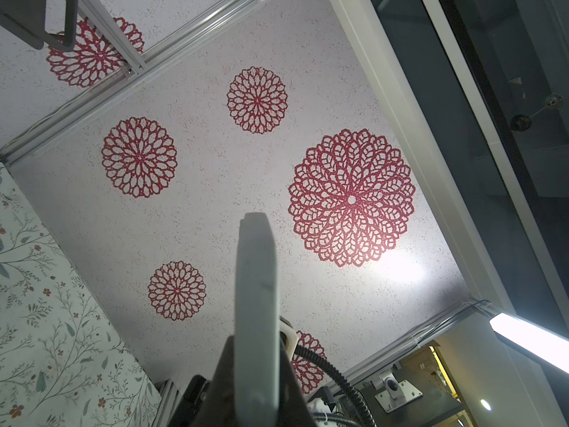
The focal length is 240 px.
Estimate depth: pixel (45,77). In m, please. Pixel (45,77) sits about 0.45 m away.
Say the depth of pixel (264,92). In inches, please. Roughly 26 in.
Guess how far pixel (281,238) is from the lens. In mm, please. 723 mm or so.
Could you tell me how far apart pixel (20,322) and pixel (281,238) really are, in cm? Close to 60 cm.
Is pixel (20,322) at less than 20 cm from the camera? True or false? false
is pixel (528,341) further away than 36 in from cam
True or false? false
